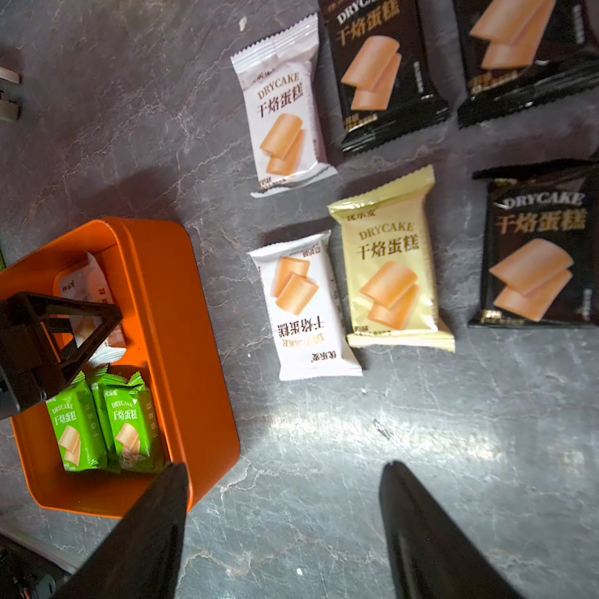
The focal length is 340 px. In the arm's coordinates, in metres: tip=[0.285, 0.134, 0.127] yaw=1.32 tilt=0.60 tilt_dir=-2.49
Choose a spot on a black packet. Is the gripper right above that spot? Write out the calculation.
Black packet: at (357, 19)
Going straight down, the gripper lands at: (377, 365)
Offset right in the image ≈ -0.012 m
Offset up in the image ≈ 0.171 m
Image right, in the arm's axes = (cos(yaw), sin(yaw)) = (cos(1.32), sin(1.32)) = (0.248, 0.969)
Image up, in the arm's axes = (-sin(yaw), cos(yaw)) = (-0.969, 0.248)
Move = offset right × image right + offset up × image up = -0.012 × (0.248, 0.969) + 0.171 × (-0.969, 0.248) = (-0.169, 0.031) m
New position = tip + move = (0.285, 0.134) + (-0.169, 0.031) = (0.116, 0.165) m
Distance to move = √((-0.169)² + 0.031²) = 0.172 m
Lined up (within 0.02 m)? 0.172 ≥ 0.02, so no
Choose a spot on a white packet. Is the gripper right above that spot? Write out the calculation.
White packet: at (313, 350)
Going straight down, the gripper lands at: (377, 365)
Offset right in the image ≈ -0.035 m
Offset up in the image ≈ 0.008 m
Image right, in the arm's axes = (cos(yaw), sin(yaw)) = (cos(1.32), sin(1.32)) = (0.248, 0.969)
Image up, in the arm's axes = (-sin(yaw), cos(yaw)) = (-0.969, 0.248)
Move = offset right × image right + offset up × image up = -0.035 × (0.248, 0.969) + 0.008 × (-0.969, 0.248) = (-0.016, -0.032) m
New position = tip + move = (0.285, 0.134) + (-0.016, -0.032) = (0.269, 0.102) m
Distance to move = √((-0.016)² + (-0.032)²) = 0.036 m
Lined up (within 0.02 m)? 0.036 ≥ 0.02, so no
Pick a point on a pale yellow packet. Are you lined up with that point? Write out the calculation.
Pale yellow packet: at (390, 273)
Going straight down, the gripper lands at: (377, 365)
Offset right in the image ≈ 0.008 m
Offset up in the image ≈ 0.052 m
Image right, in the arm's axes = (cos(yaw), sin(yaw)) = (cos(1.32), sin(1.32)) = (0.248, 0.969)
Image up, in the arm's axes = (-sin(yaw), cos(yaw)) = (-0.969, 0.248)
Move = offset right × image right + offset up × image up = 0.008 × (0.248, 0.969) + 0.052 × (-0.969, 0.248) = (-0.048, 0.021) m
New position = tip + move = (0.285, 0.134) + (-0.048, 0.021) = (0.237, 0.155) m
Distance to move = √((-0.048)² + 0.021²) = 0.052 m
Lined up (within 0.02 m)? 0.052 ≥ 0.02, so no
